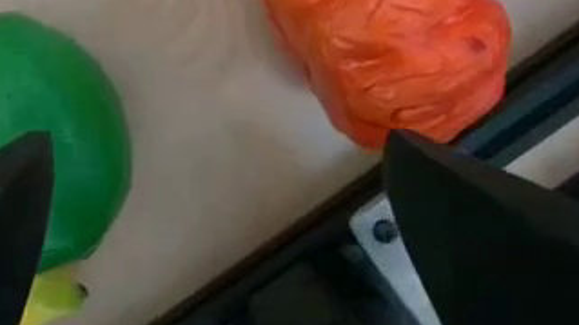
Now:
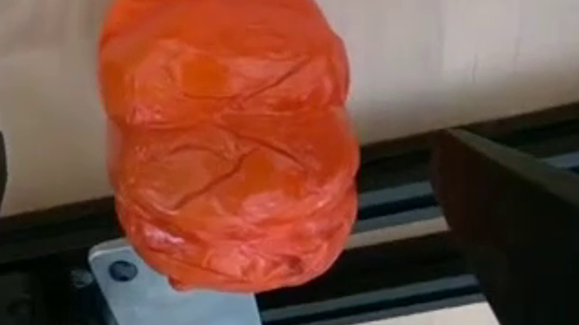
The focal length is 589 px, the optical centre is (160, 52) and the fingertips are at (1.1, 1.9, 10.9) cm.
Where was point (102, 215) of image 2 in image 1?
[347, 197]
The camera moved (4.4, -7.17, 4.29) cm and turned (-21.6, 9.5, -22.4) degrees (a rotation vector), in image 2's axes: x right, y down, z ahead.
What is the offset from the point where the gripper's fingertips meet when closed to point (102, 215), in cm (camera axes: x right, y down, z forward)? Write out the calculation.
Same point in image 1: (347, 197)
Lens distortion: small
With the camera's turn undone = (347, 197) rotated by (21.6, -9.5, 22.4) degrees = (218, 14)
Parallax in y = 14 - 215 = -201 px
Pixels from centre = 14 - 52 = -38 px
Depth = (focal length * move down - pixels from centre * move ahead) / parallax = (589 * (-7.17) - (-38) * 4.29) / (-201) = (-4223.13 - (-163.02)) / (-201) = -4060.11 / (-201) = 20.2 cm
Right of the camera = (x - centre x) * depth / focal length = (102 - 160) * 20.2 / 589 = -2.0 cm
Down from the camera = (y - centre y) * depth / focal length = (215 - 52) * 20.2 / 589 = 5.6 cm
Offset = (right, down, depth) - fingertips = (-2.0, 5.6, 20.2) - (1.1, 1.9, 10.9) = (-3.1, 3.7, 9.3) cm
Between the fingers? no
